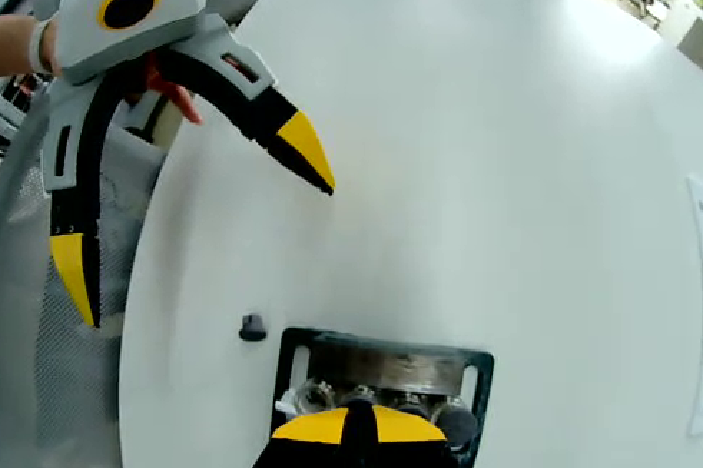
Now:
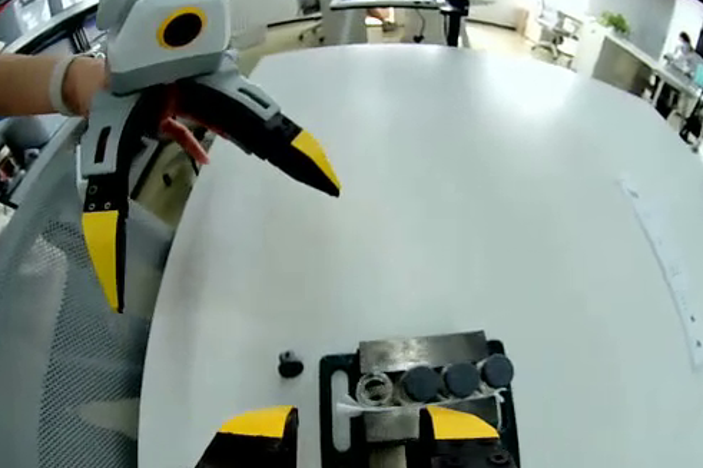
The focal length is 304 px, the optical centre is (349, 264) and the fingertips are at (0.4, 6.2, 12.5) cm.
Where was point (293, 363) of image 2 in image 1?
[256, 330]
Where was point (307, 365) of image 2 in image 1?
[270, 333]
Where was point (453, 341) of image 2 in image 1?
[422, 365]
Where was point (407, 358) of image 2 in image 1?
[365, 371]
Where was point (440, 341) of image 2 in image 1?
[408, 361]
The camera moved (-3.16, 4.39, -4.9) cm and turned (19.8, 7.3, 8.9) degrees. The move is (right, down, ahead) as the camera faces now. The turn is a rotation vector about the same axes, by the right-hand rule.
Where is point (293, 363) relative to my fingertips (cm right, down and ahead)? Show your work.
In image 1: (256, 330)
Lens distortion: small
Corrected for the turn = (256, 330) rotated by (-19.8, -7.3, -8.9) degrees = (215, 483)
Shift in y = 483 - 363 = 120 px
Pixels from centre = 483 - 264 = 219 px
Depth = (focal length * move down - pixels from centre * move ahead) / shift = (304 * 4.39 - 219 * (-4.9)) / 120 = (1334.56 - (-1073.1)) / 120 = 2407.66 / 120 = 20.1 cm
Right of the camera: about -3.9 cm
Down from the camera: about 6.8 cm
Offset = (right, down, depth) - fingertips = (-3.9, 6.8, 20.1) - (0.4, 6.2, 12.5) = (-4.3, 0.6, 7.6) cm
Would closing now pinch that exact spot? no
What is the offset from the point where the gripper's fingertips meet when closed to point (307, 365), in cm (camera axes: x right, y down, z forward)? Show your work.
In image 1: (270, 333)
Lens distortion: small
Corrected for the turn = (270, 333) rotated by (-19.8, -7.3, -8.9) degrees = (233, 483)
Shift in y = 483 - 365 = 118 px
Pixels from centre = 483 - 264 = 219 px
Depth = (focal length * move down - pixels from centre * move ahead) / shift = (304 * 4.39 - 219 * (-4.9)) / 118 = (1334.56 - (-1073.1)) / 118 = 2407.66 / 118 = 20.4 cm
Right of the camera: about -3.0 cm
Down from the camera: about 7.1 cm
Offset = (right, down, depth) - fingertips = (-3.0, 7.1, 20.4) - (0.4, 6.2, 12.5) = (-3.4, 0.9, 7.9) cm
Would closing now pinch that exact spot? no
